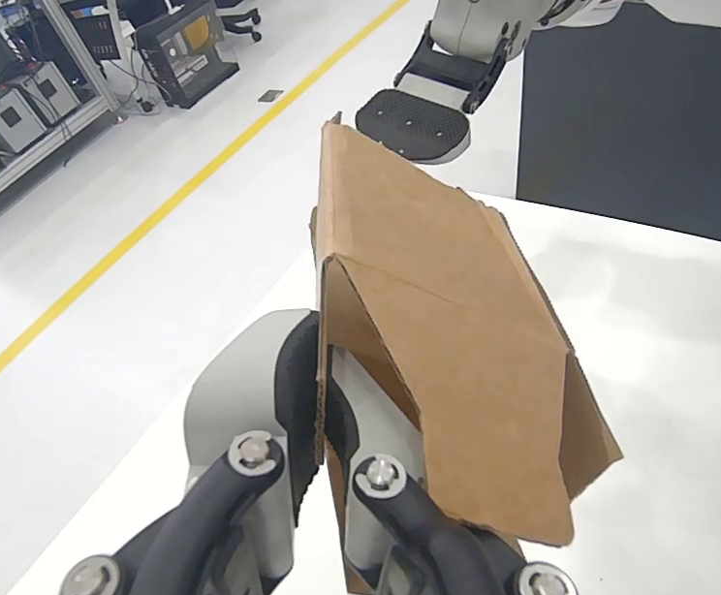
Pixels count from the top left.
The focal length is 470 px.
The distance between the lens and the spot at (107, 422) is 141.4 cm.
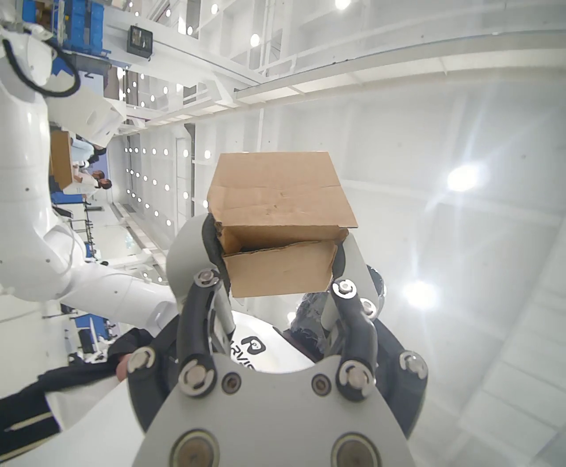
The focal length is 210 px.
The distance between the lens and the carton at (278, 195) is 12.2 cm.
